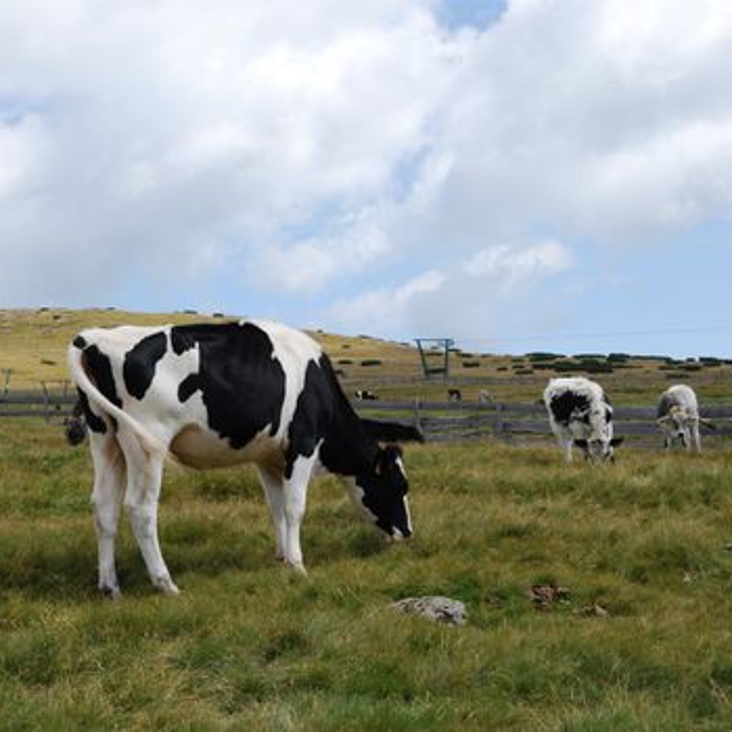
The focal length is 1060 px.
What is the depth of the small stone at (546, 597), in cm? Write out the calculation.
Edge pixels: (529, 597), (569, 593)
Real size: about 33.2 cm
Size in pixels = sqrt((569 - 529)^2 + (597 - 593)^2) = 40 px
Depth = focal length * real size / size in pixels = 1060 * 33.2 / 40 = 879.8 cm
